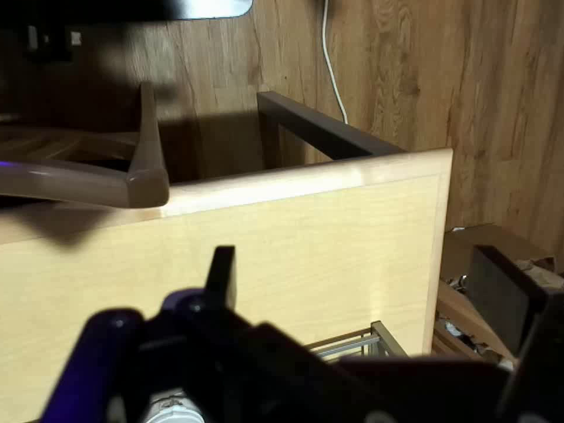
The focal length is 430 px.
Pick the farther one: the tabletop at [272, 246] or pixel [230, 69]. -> It would be pixel [230, 69].
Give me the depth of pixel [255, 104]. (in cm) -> It's 116.6 cm away.
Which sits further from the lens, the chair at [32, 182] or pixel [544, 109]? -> That's pixel [544, 109].
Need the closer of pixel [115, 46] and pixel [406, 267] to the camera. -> I'd say pixel [406, 267].
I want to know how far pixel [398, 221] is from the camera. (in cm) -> Maybe 54.9 cm.
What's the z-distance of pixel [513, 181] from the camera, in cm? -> Close to 162.1 cm.
